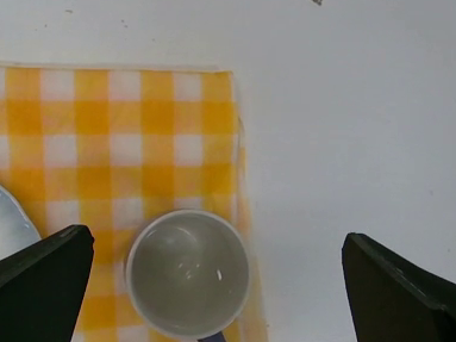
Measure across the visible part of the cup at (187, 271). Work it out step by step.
Actual size ~ 8.0 cm
Endpoints: (173, 336), (202, 211)
Apparent size = sqrt((202 - 173)**2 + (336 - 211)**2) = 128 px
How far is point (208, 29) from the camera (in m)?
0.41
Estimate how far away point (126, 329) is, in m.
0.37
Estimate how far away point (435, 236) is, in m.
0.47
